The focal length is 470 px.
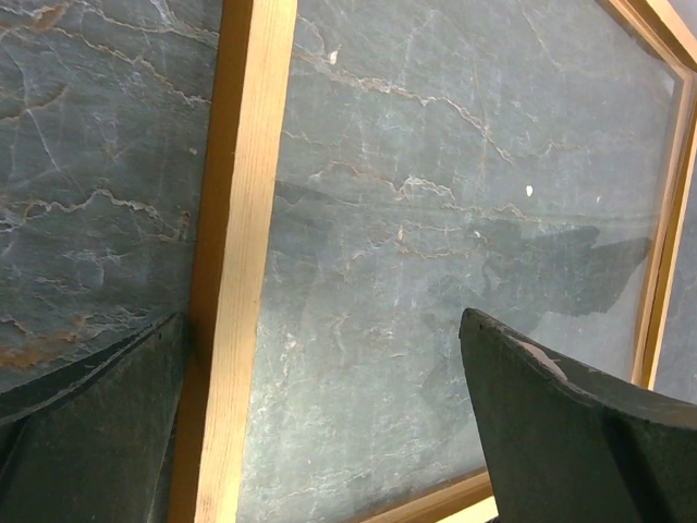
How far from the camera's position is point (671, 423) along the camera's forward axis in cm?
6.3

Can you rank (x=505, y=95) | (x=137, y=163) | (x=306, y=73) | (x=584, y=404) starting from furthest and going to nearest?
1. (x=505, y=95)
2. (x=306, y=73)
3. (x=137, y=163)
4. (x=584, y=404)

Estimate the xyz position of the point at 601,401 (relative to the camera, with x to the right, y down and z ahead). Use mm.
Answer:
(42, 23, 79)

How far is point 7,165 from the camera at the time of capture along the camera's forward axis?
0.376ft

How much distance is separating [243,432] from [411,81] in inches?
6.15

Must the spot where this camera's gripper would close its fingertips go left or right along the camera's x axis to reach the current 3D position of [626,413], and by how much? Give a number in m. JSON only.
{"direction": "right", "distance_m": 0.049}

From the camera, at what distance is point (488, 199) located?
0.255m

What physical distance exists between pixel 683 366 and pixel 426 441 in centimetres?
48.5

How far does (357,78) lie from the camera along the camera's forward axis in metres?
0.185

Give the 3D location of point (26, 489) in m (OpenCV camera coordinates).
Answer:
(-0.047, 0.034, 0.067)

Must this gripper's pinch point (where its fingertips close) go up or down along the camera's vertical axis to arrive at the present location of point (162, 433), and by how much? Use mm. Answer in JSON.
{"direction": "down", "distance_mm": 27}

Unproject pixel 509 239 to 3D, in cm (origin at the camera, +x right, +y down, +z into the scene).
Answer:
(9.2, -1.3, 27.3)

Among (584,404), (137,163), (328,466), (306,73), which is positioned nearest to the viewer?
(584,404)

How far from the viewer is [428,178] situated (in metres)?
0.220

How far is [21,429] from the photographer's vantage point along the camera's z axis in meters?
0.066

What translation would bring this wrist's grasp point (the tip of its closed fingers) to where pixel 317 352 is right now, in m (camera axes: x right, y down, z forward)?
(-0.004, 0.018, 0.042)

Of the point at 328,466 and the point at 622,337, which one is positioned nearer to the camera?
the point at 328,466

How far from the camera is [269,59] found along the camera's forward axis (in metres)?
0.147

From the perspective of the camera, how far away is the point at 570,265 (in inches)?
13.00

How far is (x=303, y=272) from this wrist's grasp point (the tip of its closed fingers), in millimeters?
36

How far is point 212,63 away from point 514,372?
0.125 metres

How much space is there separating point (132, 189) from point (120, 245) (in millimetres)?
17

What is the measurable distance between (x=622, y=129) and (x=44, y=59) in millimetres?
373

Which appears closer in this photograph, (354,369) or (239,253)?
(239,253)

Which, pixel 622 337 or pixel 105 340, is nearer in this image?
pixel 105 340

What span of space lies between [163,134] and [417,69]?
11.8 cm

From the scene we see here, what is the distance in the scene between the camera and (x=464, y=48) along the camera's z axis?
225 mm
